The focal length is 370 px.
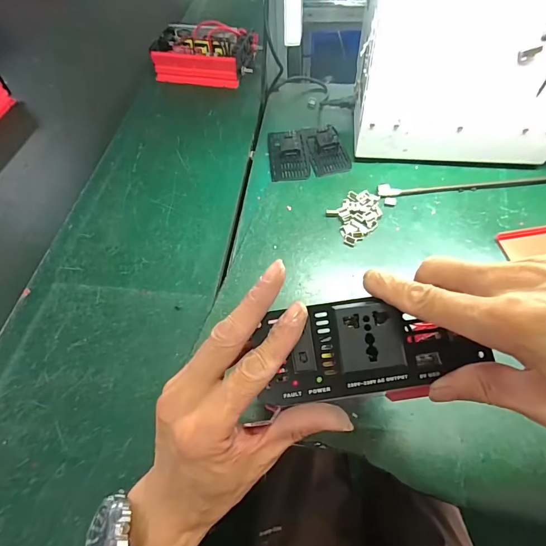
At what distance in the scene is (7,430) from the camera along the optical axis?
1.439 ft

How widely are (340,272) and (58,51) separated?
1.190 meters

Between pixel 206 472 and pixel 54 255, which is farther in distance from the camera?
pixel 54 255

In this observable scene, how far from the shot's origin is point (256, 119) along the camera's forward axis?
757mm

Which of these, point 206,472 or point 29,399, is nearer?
point 206,472

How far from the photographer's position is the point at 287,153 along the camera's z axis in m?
0.654

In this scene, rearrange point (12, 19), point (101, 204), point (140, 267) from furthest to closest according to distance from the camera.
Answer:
point (12, 19), point (101, 204), point (140, 267)

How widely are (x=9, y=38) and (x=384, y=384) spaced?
1518 millimetres

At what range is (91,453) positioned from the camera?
0.423 meters

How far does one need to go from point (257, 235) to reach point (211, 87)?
45.6 cm

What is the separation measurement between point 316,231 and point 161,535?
1.465ft

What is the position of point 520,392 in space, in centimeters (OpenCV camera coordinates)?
(12.5, 6.0, 18.7)

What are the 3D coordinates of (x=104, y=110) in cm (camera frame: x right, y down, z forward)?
(-43.9, -42.2, 96.3)

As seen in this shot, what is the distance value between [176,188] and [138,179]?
0.078 metres

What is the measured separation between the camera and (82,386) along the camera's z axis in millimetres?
465

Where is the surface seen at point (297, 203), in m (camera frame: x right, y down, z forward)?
(0.041, -0.116, 0.619)

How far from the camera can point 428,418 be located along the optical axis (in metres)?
0.427

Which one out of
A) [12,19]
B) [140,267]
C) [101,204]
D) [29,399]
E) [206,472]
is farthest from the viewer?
[12,19]

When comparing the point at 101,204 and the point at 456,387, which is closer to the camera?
the point at 456,387

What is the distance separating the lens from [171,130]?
0.746 meters

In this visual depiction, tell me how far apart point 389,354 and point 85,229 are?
22.00 inches

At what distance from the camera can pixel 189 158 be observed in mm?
705

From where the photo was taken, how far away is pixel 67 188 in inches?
30.01
